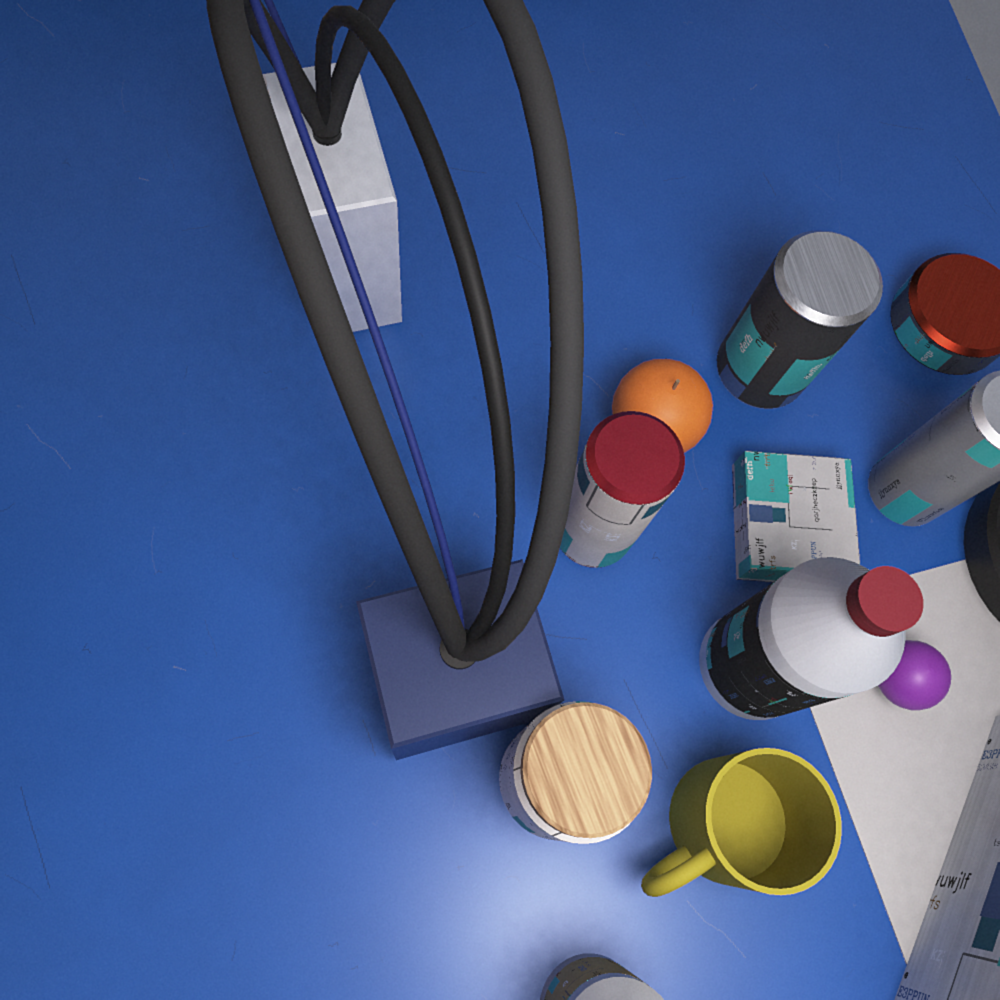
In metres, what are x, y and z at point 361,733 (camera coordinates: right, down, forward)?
(-0.083, 0.140, 0.551)

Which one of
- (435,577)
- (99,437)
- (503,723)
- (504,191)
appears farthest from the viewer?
(504,191)

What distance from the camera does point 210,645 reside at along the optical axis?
0.561 meters

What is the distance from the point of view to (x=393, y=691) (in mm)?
467

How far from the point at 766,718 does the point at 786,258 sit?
27.8 centimetres

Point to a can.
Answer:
[798,318]

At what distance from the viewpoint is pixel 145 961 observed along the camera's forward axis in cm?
50.2

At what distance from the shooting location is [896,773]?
567 millimetres

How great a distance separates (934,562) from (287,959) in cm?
47.5

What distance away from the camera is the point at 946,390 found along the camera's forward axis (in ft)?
2.173

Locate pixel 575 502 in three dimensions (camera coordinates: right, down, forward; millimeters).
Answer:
(43, 1, 523)

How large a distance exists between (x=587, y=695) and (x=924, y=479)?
0.247 meters

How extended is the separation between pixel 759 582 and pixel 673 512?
72mm

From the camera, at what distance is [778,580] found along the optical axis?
479mm

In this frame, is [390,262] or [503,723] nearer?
[503,723]

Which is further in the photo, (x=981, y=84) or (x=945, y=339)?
(x=981, y=84)

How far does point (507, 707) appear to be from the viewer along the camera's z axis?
468 millimetres

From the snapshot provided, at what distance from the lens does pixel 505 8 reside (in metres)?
0.329
